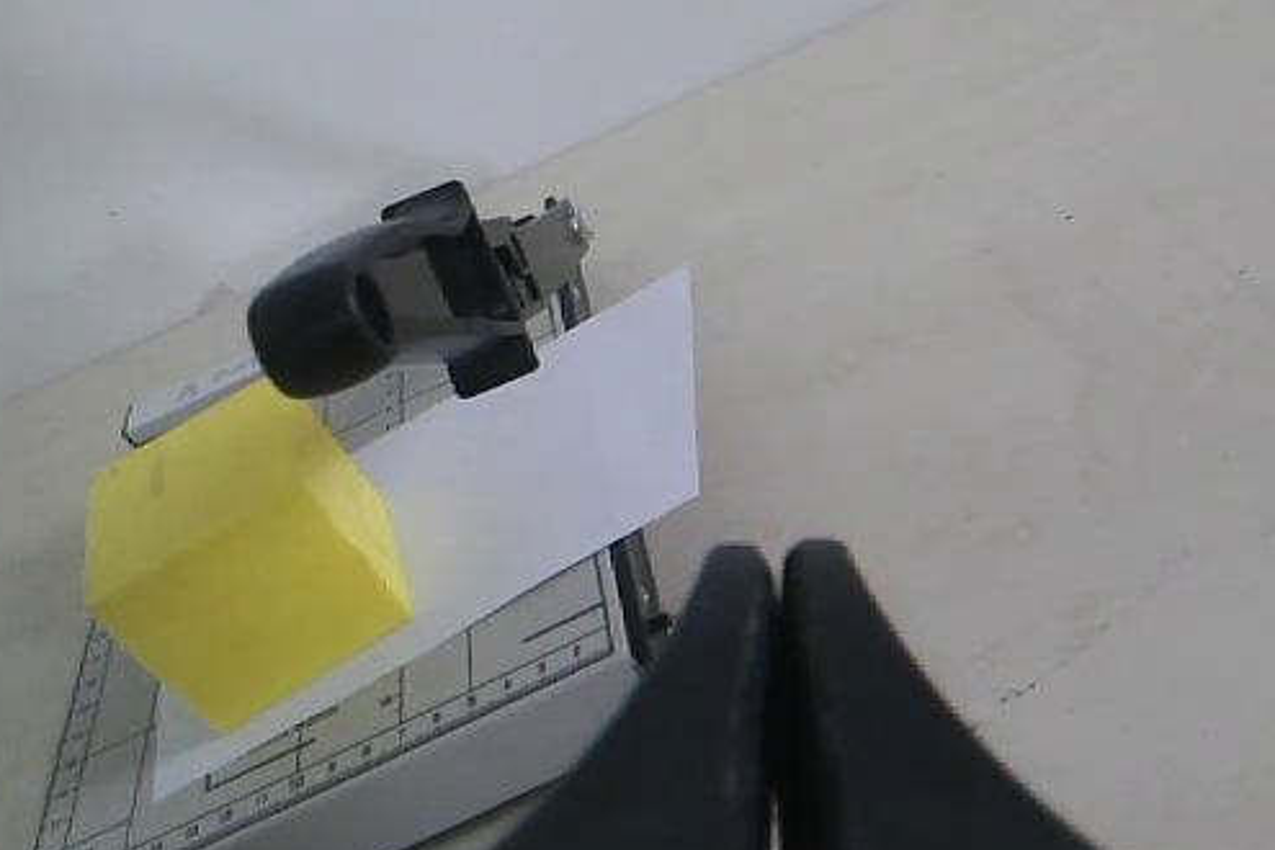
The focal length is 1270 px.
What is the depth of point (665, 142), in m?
0.605
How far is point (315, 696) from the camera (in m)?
0.352
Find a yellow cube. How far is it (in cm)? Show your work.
Pixel: (245, 567)
Edge pixels: (113, 637), (363, 474)
Apparent span = √((363 − 113)² + (637 − 474)²) = 298 px
Actual span ≈ 7.9 cm
Depth = focal length × actual span ÷ apparent span = 1270 × 7.9 ÷ 298 = 33.7 cm
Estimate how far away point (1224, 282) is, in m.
0.401
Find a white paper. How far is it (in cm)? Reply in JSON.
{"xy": [508, 482], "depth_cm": 39.3}
